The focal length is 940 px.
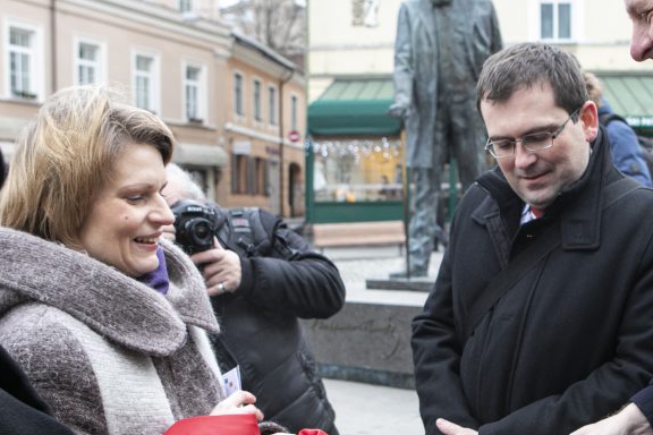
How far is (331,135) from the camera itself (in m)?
23.4

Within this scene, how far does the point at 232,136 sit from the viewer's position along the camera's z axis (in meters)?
40.0

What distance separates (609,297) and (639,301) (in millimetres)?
77

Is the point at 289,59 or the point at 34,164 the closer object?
the point at 34,164

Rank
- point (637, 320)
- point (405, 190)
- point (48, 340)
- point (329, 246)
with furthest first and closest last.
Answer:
point (329, 246)
point (405, 190)
point (637, 320)
point (48, 340)

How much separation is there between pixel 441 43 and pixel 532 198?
18.7ft

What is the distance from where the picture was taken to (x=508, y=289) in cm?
242

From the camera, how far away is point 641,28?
5.70 feet

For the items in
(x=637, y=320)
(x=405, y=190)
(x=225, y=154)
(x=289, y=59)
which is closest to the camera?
(x=637, y=320)

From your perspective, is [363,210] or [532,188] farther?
[363,210]

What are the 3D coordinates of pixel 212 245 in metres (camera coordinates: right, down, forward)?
(-0.36, 0.09, 3.07)

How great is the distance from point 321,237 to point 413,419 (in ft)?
46.3

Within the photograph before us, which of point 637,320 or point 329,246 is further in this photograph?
point 329,246

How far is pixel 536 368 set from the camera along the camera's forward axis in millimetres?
2325

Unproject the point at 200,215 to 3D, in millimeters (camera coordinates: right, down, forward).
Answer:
(-396, -4, 3027)

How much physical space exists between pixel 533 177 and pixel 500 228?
0.19 m

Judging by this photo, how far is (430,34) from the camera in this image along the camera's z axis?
793 centimetres

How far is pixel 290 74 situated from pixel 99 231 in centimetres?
4366

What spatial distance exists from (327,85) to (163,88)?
11043mm

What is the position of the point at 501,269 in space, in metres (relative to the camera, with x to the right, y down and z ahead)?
(0.47, 0.14, 2.50)

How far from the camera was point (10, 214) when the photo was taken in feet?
7.01

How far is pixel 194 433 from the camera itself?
186 cm

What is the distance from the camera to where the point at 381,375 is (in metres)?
6.92
